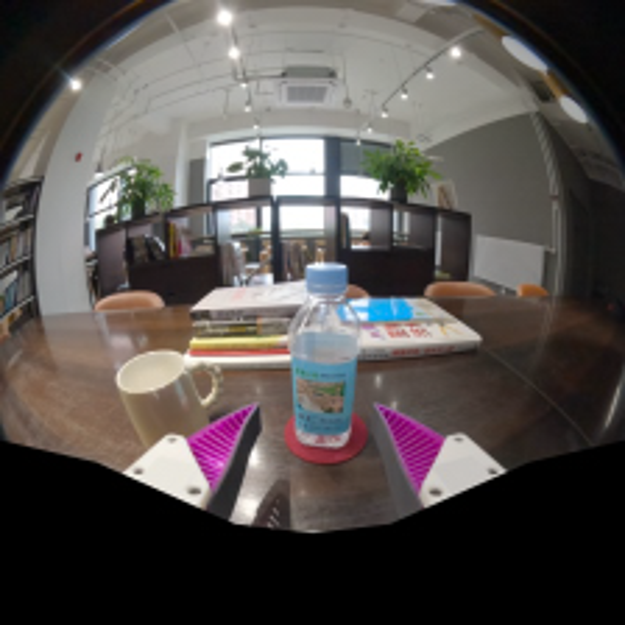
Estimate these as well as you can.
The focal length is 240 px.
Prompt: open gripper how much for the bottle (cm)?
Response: 5.0

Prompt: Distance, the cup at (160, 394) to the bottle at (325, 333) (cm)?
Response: 14.7

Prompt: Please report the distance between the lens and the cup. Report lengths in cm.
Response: 16.6

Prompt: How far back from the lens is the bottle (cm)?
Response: 17.6

